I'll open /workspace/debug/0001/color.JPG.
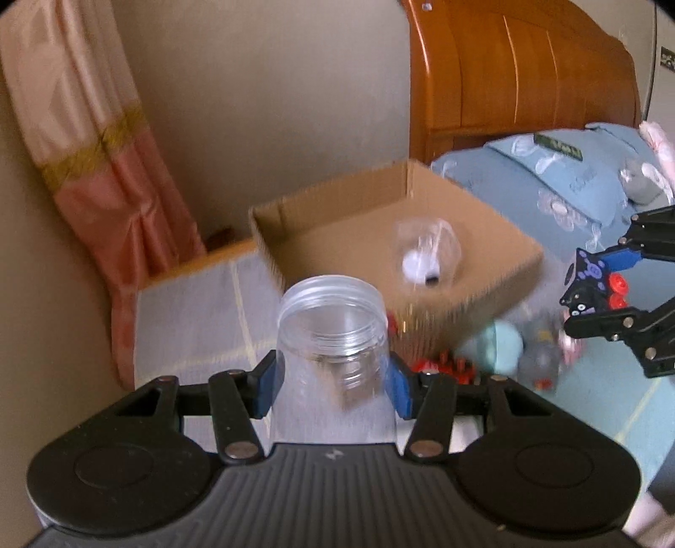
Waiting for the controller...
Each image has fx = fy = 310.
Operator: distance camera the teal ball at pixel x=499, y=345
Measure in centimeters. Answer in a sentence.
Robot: The teal ball at pixel x=499, y=345 lies at roughly 26.9 centimetres from the camera.
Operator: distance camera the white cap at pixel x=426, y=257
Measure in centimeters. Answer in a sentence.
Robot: Relative to the camera, the white cap at pixel x=426, y=257 sits at a depth of 31.7 centimetres.
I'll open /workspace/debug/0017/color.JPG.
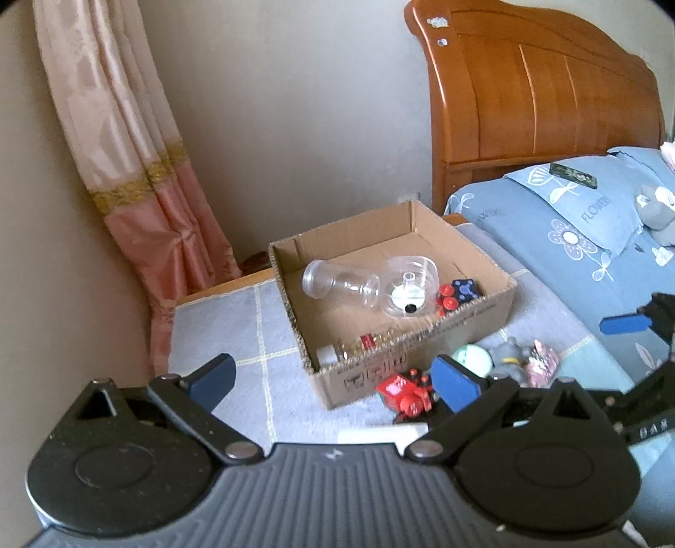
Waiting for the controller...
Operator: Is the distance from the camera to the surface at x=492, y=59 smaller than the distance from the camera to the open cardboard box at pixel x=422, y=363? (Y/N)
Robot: N
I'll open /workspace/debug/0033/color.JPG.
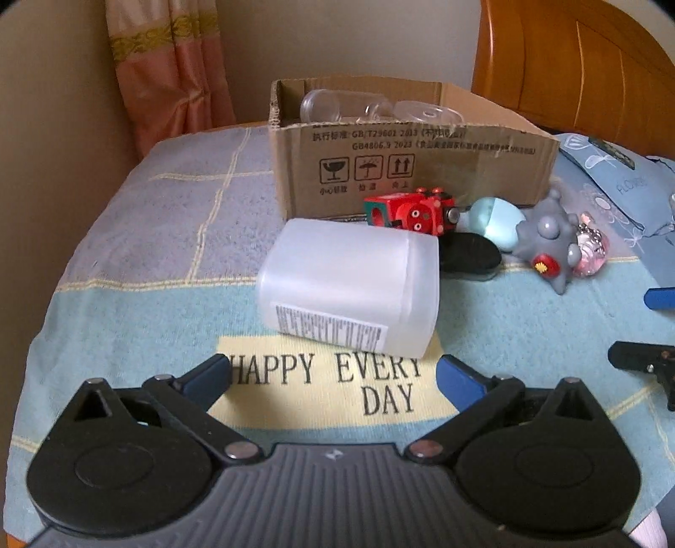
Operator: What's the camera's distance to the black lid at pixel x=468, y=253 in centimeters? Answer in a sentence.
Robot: Along the camera's viewing axis, the black lid at pixel x=468, y=253 is 19.7 centimetres out.
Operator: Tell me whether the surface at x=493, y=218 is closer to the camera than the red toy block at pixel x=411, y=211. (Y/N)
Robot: N
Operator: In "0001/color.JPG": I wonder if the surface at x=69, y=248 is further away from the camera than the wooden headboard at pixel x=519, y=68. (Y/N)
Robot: N
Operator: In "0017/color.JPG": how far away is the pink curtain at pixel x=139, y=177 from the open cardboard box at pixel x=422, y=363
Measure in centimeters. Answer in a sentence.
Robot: A string stretched from the open cardboard box at pixel x=422, y=363 to the pink curtain at pixel x=139, y=177 would measure 57.7 centimetres.
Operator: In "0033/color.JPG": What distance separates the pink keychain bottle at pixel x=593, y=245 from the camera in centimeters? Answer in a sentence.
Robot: Along the camera's viewing axis, the pink keychain bottle at pixel x=593, y=245 is 18.4 centimetres out.
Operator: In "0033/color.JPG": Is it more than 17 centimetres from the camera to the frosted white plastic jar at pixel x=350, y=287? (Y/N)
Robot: N
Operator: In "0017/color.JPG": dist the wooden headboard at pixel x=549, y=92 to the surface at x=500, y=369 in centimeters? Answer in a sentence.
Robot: In the real scene, the wooden headboard at pixel x=549, y=92 and the surface at x=500, y=369 are separated by 103.2 centimetres, point to point.
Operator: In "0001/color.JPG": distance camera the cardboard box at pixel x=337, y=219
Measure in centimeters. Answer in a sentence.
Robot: The depth of the cardboard box at pixel x=337, y=219 is 44.1 centimetres.
